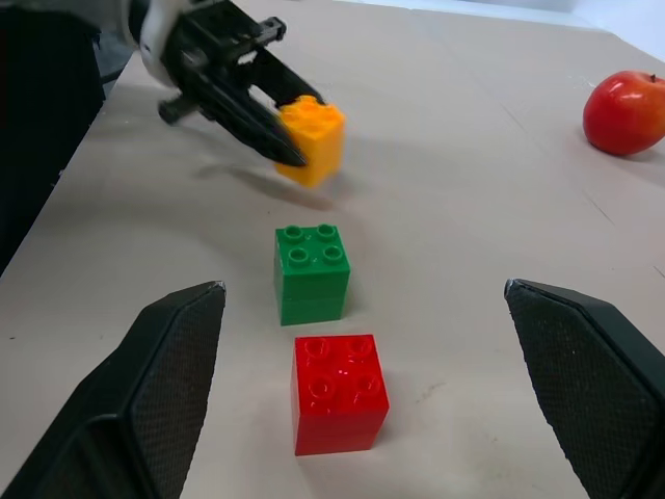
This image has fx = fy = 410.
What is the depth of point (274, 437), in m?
0.166
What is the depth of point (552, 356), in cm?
8.2
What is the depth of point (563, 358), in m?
0.078
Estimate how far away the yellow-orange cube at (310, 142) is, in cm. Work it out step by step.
Physical span ~ 5.3 cm
Edge pixels: (308, 186), (313, 97)
Span in the image = sqrt((313 - 308)**2 + (186 - 97)**2) = 89 px
Depth = focal length * physical span / span in the image = 410 * 5.3 / 89 = 24.4 cm
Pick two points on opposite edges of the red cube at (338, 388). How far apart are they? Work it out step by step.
Physical span ~ 4.5 cm
Edge pixels: (335, 337), (343, 451)
Span in the image = sqrt((343 - 335)**2 + (451 - 337)**2) = 114 px
